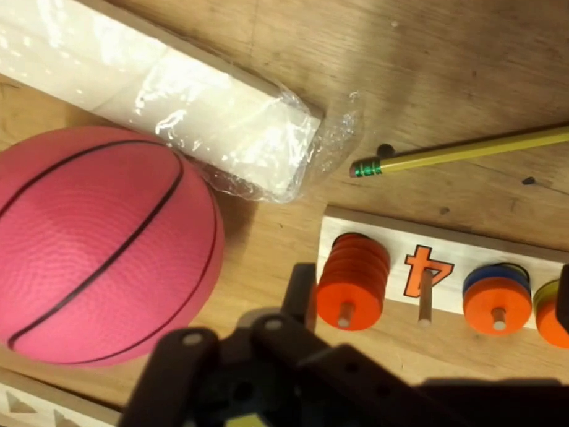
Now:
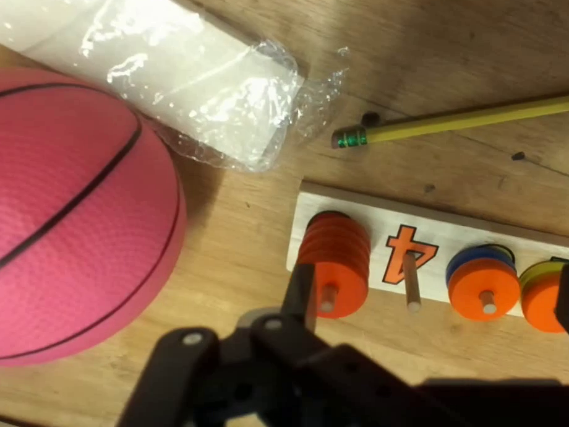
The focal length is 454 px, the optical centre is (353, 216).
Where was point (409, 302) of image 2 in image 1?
[420, 319]
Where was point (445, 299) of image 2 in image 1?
[462, 313]
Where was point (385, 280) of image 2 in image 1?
[405, 293]
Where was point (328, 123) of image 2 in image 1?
[346, 156]
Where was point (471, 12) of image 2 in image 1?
[472, 53]
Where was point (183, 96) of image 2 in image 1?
[217, 142]
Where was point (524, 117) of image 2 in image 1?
[529, 147]
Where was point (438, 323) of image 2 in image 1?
[461, 332]
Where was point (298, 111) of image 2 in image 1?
[315, 151]
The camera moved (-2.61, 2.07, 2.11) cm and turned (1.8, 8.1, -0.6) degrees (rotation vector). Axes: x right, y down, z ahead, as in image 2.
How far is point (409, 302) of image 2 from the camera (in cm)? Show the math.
Same point in image 1: (420, 319)
Lens distortion: small
Without the rotation = (420, 319) rotated by (-1.8, -8.1, 0.6) degrees = (354, 333)
Shift in x = 354 − 409 = -55 px
Pixels from centre = 354 − 353 = 1 px
Depth = (focal length × move right − pixels from centre × move ahead) ÷ shift = (454 × (-2.61) − 1 × 2.11) ÷ (-55) = (-1184.94 − 2.11) ÷ (-55) = -1187.05 ÷ (-55) = 21.6 cm
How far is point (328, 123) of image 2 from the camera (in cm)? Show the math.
Same point in image 1: (346, 156)
Lens distortion: small
Without the rotation = (346, 156) rotated by (-1.8, -8.1, 0.6) degrees = (282, 169)
Shift in x = 282 − 328 = -46 px
Pixels from centre = 282 − 353 = -71 px
Depth = (focal length × move right − pixels from centre × move ahead) ÷ shift = (454 × (-2.61) − (-71) × 2.11) ÷ (-46) = (-1184.94 − (-149.81)) ÷ (-46) = -1035.13 ÷ (-46) = 22.5 cm
